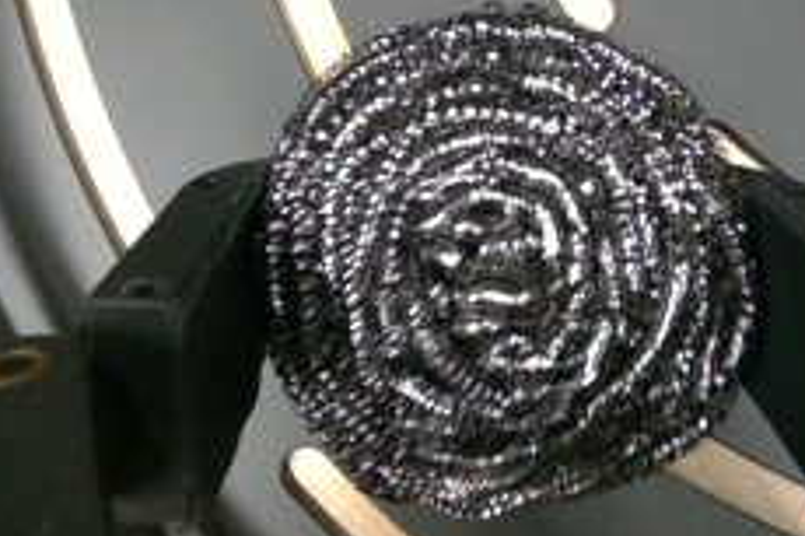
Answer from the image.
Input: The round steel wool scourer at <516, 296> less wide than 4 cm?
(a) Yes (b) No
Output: (b)
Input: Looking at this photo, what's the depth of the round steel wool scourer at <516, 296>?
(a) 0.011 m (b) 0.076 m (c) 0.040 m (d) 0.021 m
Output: (b)
